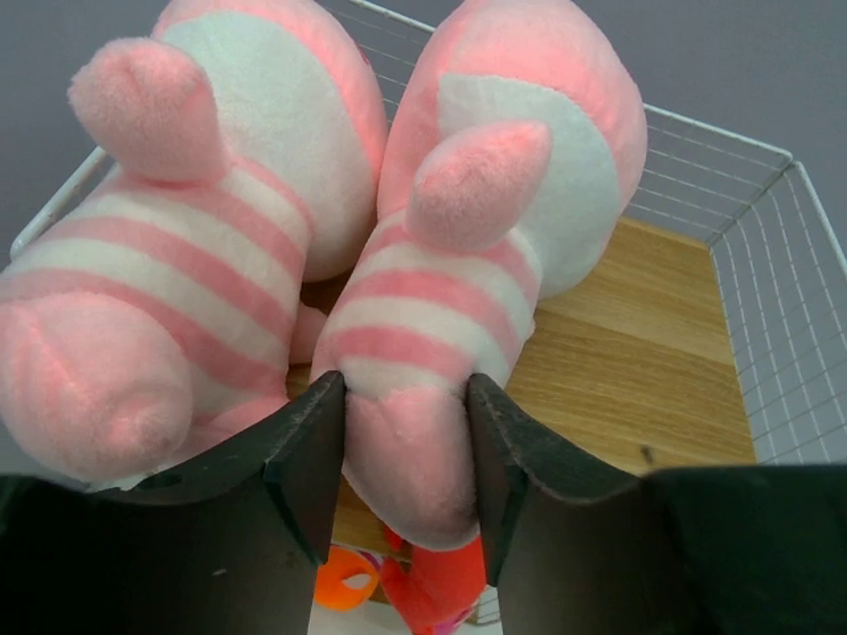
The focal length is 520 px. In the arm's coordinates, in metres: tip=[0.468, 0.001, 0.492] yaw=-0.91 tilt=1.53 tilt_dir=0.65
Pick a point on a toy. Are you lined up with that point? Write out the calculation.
Toy: at (433, 595)
Where the gripper would land if lowered straight down: (407, 381)
Gap right in the picture ≈ 0.063 m
Gap up in the picture ≈ -0.023 m
Picture right, in the arm's axes = (cos(yaw), sin(yaw)) = (cos(-0.91), sin(-0.91)) = (0.614, -0.790)
Picture up, in the arm's axes = (-sin(yaw), cos(yaw)) = (0.790, 0.614)
Move = gap right · picture right + gap up · picture up = 0.063 · (0.614, -0.790) + (-0.023) · (0.790, 0.614) = (0.021, -0.064) m
New position = tip + move = (0.468, 0.001) + (0.021, -0.064) = (0.489, -0.063) m
Distance to move = √(0.021² + (-0.064)²) = 0.067 m
Lined up (within 0.02 m)? 0.067 ≥ 0.02, so no
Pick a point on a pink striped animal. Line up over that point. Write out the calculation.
Pink striped animal: at (154, 318)
Where the gripper would land if lowered straight down: (407, 381)
Gap right in the picture ≈ -0.064 m
Gap up in the picture ≈ -0.004 m
Picture right, in the arm's axes = (cos(yaw), sin(yaw)) = (cos(-0.91), sin(-0.91)) = (0.614, -0.790)
Picture up, in the arm's axes = (-sin(yaw), cos(yaw)) = (0.790, 0.614)
Move = gap right · picture right + gap up · picture up = -0.064 · (0.614, -0.790) + (-0.004) · (0.790, 0.614) = (-0.042, 0.048) m
New position = tip + move = (0.468, 0.001) + (-0.042, 0.048) = (0.426, 0.049) m
Distance to move = √((-0.042)² + 0.048²) = 0.064 m
Already lined up (within 0.02 m)? 0.064 ≥ 0.02, so no
